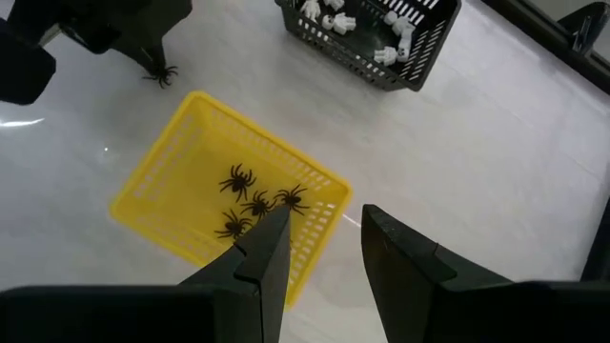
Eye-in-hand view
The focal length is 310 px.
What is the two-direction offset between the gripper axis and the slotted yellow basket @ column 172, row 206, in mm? Move 128 mm left and 72 mm down.
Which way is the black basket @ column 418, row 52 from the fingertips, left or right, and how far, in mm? I'd say 109 mm right.
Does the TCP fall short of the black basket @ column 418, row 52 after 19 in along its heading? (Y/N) N
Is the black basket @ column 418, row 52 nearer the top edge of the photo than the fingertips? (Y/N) Y.
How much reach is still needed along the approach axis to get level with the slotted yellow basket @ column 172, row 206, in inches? 6.0 in more.
